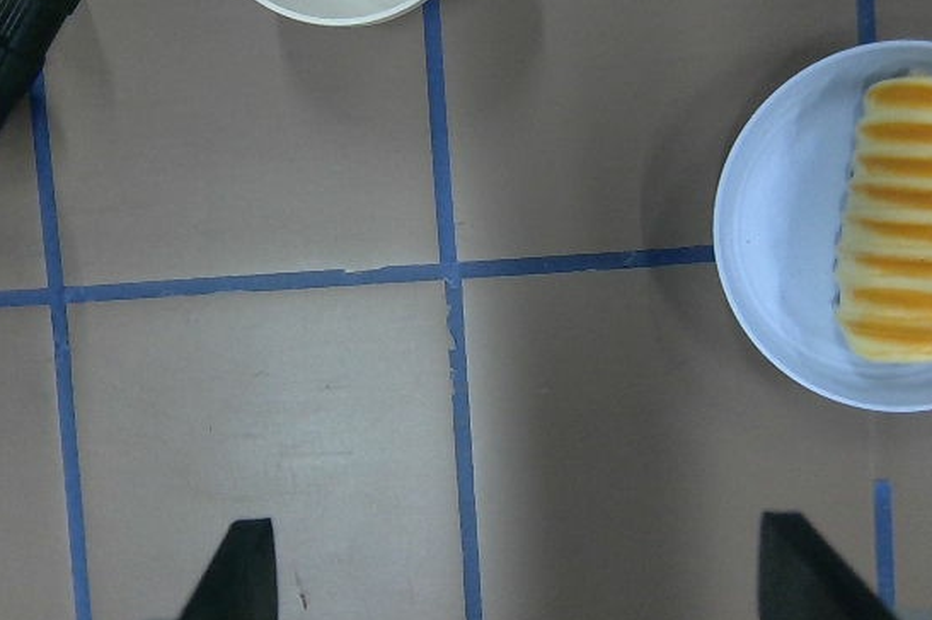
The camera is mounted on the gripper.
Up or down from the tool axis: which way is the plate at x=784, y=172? up
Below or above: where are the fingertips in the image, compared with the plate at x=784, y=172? below
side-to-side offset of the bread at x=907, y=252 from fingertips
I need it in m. 0.219 metres right
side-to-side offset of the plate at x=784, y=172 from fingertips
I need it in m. 0.174 metres right
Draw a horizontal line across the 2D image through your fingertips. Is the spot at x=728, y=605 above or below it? below
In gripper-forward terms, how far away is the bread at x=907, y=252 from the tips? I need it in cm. 25.0 centimetres
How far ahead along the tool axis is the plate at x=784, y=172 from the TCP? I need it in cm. 29.9 centimetres
